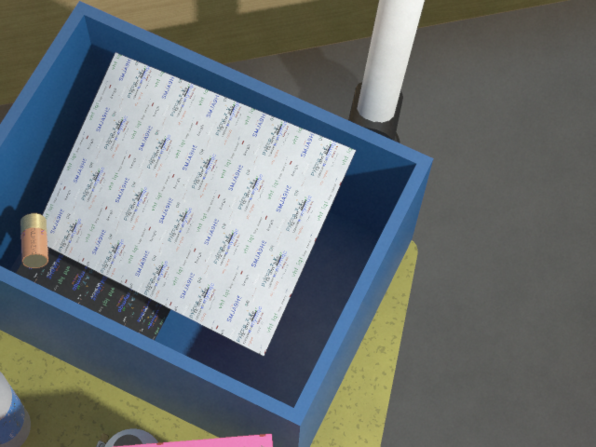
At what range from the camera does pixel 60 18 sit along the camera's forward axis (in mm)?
1841

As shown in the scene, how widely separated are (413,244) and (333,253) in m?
0.092

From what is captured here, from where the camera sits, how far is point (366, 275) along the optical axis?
130.2cm

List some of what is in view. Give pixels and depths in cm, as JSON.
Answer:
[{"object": "battery", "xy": [33, 240], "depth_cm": 136.7}]

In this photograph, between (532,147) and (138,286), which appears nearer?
(138,286)

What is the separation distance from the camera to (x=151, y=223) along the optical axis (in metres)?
1.352

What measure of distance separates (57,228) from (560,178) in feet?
1.922

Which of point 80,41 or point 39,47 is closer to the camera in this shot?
point 80,41

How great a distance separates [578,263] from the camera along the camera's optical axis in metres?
1.549

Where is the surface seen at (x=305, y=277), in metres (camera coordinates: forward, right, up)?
(1.531, 0.009, -0.060)

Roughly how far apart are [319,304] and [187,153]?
26.8cm

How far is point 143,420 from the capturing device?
57.82 inches

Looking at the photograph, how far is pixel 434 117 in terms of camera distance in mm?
1615

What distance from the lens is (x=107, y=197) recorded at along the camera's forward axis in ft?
4.526

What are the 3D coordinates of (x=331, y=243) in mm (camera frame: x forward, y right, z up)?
(1546, 38, -23)

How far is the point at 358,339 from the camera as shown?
1.456 m

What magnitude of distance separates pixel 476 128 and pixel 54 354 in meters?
0.553

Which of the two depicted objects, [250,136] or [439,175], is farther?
[439,175]
